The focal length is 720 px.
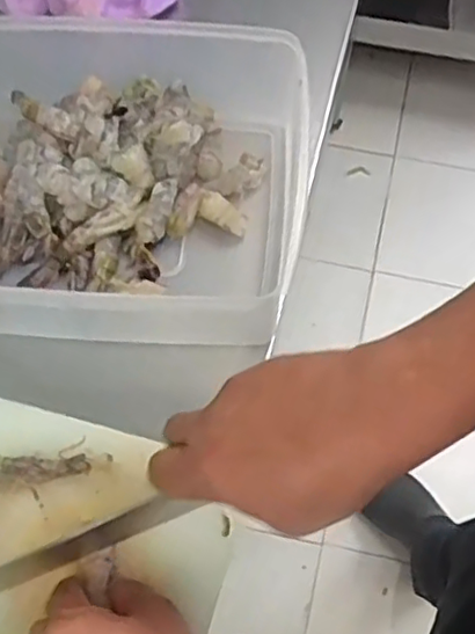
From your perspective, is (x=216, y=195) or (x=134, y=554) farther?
(x=216, y=195)

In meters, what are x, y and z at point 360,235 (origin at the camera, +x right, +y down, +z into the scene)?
(0.268, -0.168, 1.604)

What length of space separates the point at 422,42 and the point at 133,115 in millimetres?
1026

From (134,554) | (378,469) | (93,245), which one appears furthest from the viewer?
(93,245)

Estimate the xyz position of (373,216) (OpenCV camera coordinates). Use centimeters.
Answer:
(30.0, -21.3, 163.2)

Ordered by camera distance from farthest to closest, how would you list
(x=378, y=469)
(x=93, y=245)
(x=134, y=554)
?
(x=93, y=245) → (x=134, y=554) → (x=378, y=469)

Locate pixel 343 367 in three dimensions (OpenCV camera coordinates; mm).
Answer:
(50, 26, 342)

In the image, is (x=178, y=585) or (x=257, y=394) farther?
(x=178, y=585)

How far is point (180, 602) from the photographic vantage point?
0.49 meters

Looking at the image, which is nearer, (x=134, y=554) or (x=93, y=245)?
(x=134, y=554)

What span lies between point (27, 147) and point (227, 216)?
184mm

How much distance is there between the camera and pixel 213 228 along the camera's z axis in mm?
623

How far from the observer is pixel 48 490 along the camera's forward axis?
50.4 cm

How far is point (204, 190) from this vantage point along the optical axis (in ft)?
2.06

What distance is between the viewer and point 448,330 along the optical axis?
0.34m

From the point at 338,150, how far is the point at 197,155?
1.07 metres

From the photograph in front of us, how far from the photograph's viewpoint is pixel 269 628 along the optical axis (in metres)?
1.25

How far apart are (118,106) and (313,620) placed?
0.99 meters

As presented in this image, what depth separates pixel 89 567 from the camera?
0.46m

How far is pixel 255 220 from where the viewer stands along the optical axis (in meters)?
0.63

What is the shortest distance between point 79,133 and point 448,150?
1.19 m

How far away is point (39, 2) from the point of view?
70.5 cm

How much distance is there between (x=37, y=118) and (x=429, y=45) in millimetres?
1076
